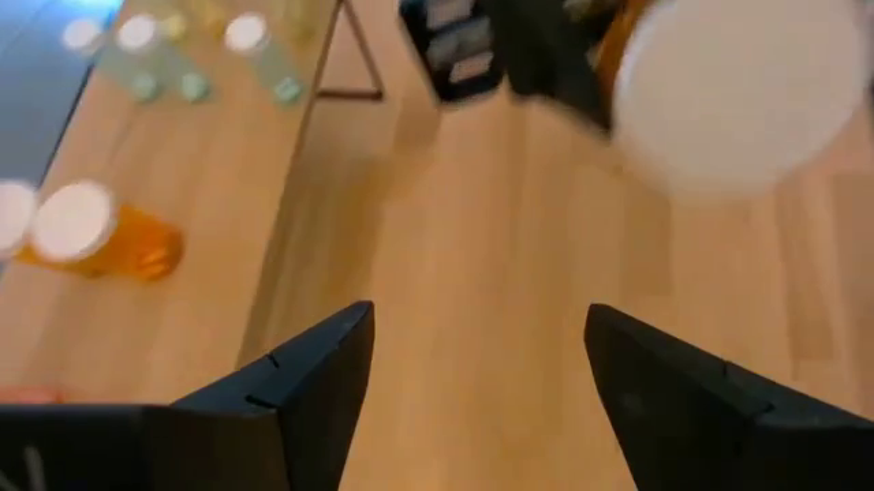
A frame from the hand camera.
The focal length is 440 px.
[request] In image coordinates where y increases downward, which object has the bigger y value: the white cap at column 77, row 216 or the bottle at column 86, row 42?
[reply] The white cap
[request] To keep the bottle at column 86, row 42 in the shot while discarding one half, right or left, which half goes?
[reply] Right
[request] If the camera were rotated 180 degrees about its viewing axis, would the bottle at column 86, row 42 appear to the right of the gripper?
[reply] Yes
